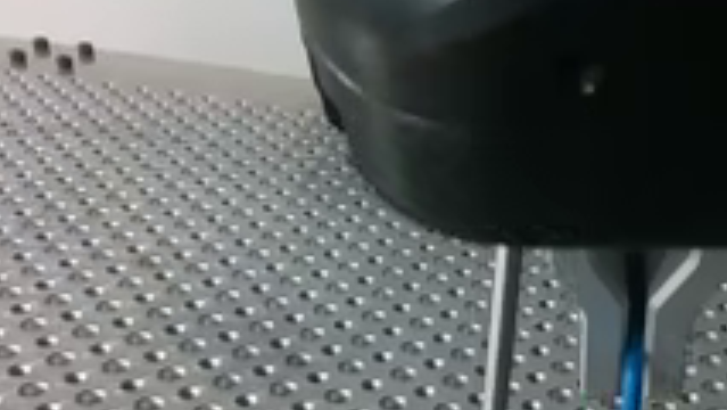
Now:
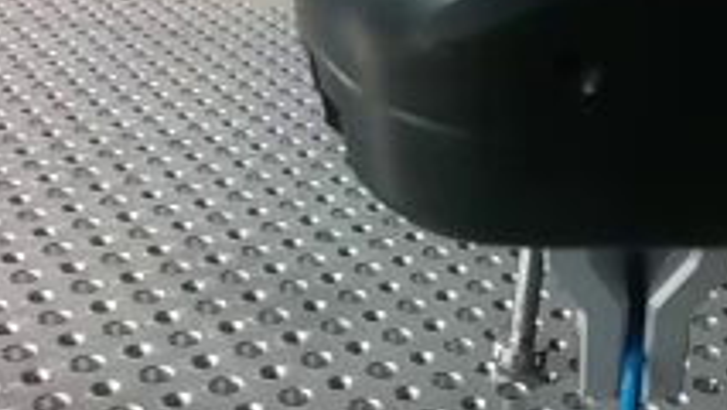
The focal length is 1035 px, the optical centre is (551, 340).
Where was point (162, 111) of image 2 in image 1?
[130, 224]
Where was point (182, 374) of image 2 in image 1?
out of view
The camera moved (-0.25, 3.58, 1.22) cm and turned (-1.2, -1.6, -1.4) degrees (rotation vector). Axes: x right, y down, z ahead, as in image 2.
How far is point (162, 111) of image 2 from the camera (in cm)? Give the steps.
Same point in image 1: (130, 224)
Lens distortion: small
With the camera's turn undone = (130, 224) rotated by (1.2, 1.6, 1.4) degrees = (165, 194)
Shift in y = 194 - 111 = 83 px
Pixels from centre = 194 - 340 = -146 px
Depth = (focal length * move down - pixels from centre * move ahead) / shift = (1035 * 3.58 - (-146) * 1.22) / 83 = (3705.3 - (-178.12)) / 83 = 3883.42 / 83 = 46.8 cm
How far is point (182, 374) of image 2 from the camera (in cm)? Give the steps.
Same point in image 1: out of view, so can't triangulate
Estimated depth ~ 29.9 cm
